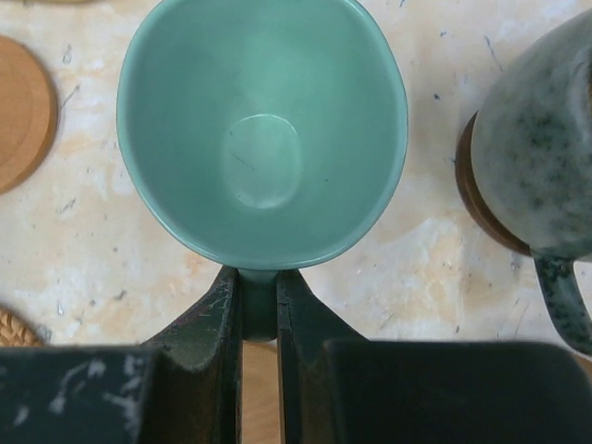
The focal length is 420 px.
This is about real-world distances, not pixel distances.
the point at (236, 25) to the point at (441, 219) straight line = 13.5 centimeters.
depth to the point at (290, 103) = 16.6 centimeters.
nearest pick (the point at (245, 443), the point at (236, 25)) = The point at (236, 25).
